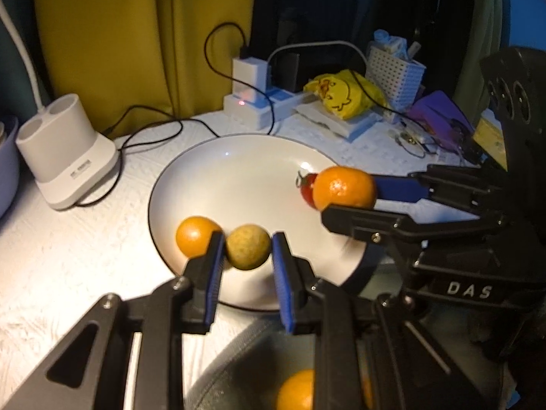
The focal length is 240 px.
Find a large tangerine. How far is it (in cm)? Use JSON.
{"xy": [344, 187], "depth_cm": 14.1}
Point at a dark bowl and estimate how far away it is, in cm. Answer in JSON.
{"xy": [248, 355], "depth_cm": 11.8}
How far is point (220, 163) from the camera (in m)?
0.232
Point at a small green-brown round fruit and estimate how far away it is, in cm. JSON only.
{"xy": [248, 246], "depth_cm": 11.0}
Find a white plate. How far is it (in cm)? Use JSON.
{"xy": [241, 171], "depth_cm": 23.3}
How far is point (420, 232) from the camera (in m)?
0.080
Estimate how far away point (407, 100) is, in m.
0.378
